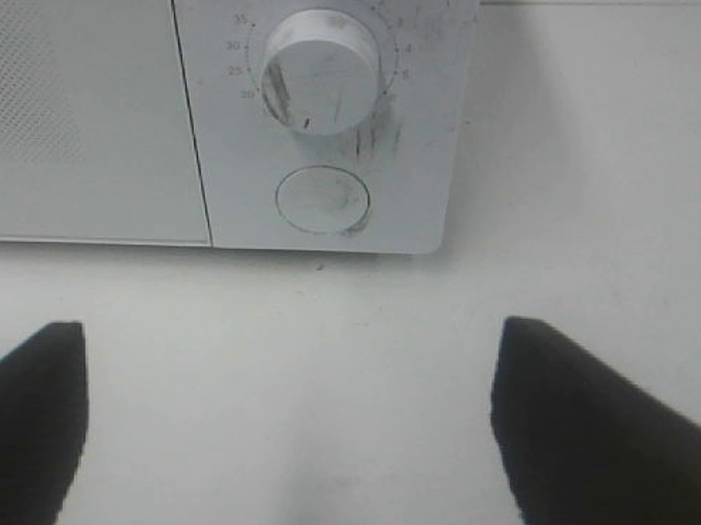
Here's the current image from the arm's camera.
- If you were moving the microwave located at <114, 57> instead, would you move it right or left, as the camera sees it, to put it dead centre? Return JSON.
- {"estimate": "right"}
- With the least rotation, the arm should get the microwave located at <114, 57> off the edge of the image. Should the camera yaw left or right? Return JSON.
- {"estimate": "right"}
